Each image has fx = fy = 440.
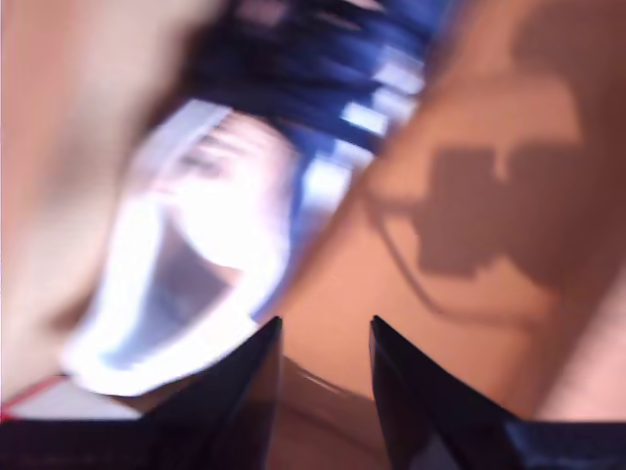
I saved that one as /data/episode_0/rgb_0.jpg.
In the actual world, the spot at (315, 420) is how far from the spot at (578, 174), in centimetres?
19.8 cm
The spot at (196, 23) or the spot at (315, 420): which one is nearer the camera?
The spot at (196, 23)
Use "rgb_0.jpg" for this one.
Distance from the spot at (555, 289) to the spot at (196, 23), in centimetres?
22.8 cm
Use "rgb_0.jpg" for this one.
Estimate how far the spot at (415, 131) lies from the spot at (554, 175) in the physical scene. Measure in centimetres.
7.3 cm
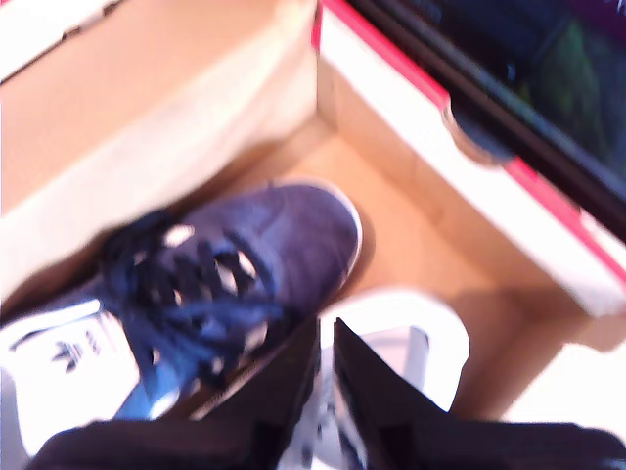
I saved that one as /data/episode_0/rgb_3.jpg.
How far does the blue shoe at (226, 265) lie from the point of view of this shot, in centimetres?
24.8 cm
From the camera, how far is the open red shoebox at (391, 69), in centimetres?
21.5 cm
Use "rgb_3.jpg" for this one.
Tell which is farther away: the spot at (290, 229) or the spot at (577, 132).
The spot at (290, 229)
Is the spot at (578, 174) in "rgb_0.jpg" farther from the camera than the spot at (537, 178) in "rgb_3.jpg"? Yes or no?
Yes
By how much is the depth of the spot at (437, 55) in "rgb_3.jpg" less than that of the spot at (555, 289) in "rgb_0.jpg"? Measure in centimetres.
3.1 cm
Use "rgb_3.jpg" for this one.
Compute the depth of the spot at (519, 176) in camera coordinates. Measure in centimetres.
19.6 cm
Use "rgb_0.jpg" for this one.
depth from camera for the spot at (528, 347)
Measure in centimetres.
23.7 cm
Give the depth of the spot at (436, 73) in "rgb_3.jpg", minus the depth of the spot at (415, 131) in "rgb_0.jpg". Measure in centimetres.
-3.2 cm
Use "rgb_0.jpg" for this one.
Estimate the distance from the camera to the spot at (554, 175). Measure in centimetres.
22.5 cm
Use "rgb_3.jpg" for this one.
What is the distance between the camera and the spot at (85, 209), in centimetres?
24.8 cm
